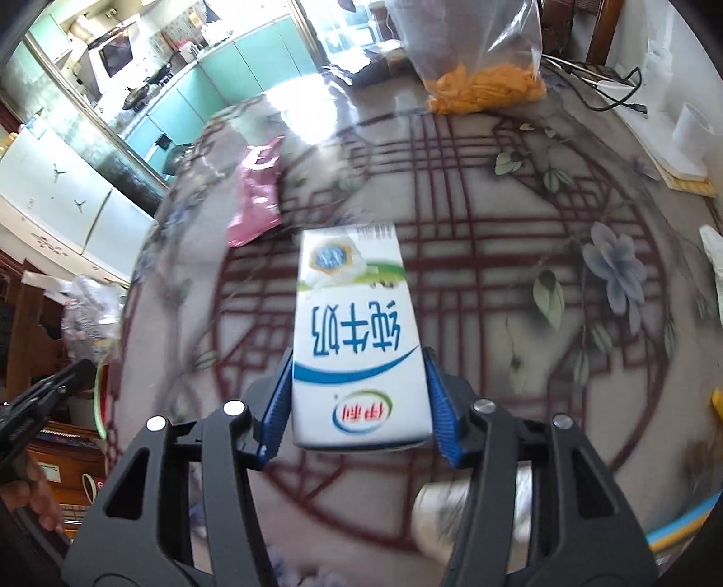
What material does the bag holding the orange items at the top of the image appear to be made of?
Clear plastic
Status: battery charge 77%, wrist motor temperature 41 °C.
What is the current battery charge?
The battery charge is 77%.
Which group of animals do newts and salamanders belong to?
Amphibians
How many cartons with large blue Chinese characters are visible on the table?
One
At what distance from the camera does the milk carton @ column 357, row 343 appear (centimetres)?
11.0
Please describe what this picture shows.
A black gripper with blue inner pads is positioned around a white carton with blue Chinese lettering on a patterned tabletop, with a pink wrapper, a bag of orange items and a kitchen area with turquoise cabinets beyond.
